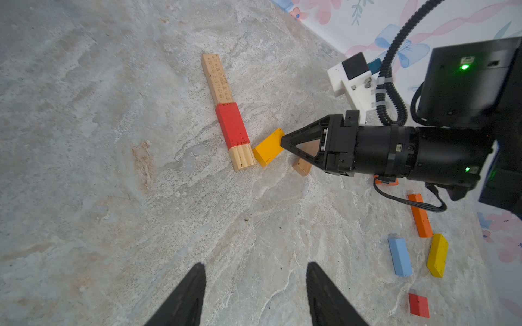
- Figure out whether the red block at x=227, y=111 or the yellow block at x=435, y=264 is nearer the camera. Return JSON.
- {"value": "red block"}
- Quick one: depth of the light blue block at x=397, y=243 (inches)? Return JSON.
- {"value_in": 13.4}
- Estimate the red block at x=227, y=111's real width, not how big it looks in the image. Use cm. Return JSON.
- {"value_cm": 3.1}
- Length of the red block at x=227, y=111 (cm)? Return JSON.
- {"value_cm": 5.8}
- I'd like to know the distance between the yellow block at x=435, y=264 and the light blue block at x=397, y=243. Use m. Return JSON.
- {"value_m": 0.124}
